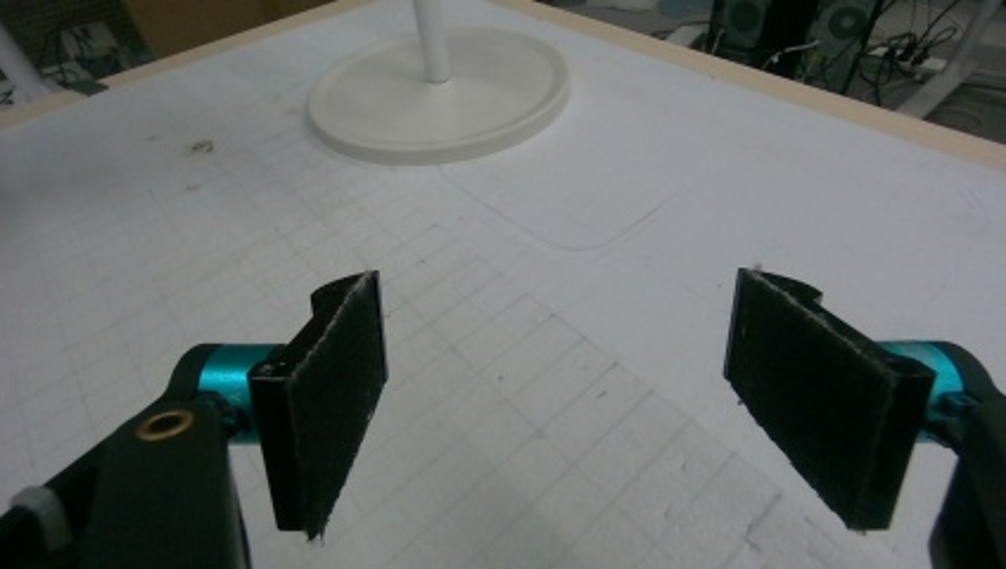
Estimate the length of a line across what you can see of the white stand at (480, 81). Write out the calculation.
True span ≈ 20.3 cm
Endpoints: (321, 81), (568, 81)
Span in the image = 568 - 321 = 247 px
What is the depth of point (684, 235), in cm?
28.1
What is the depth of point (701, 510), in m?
0.18
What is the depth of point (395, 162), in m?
0.35
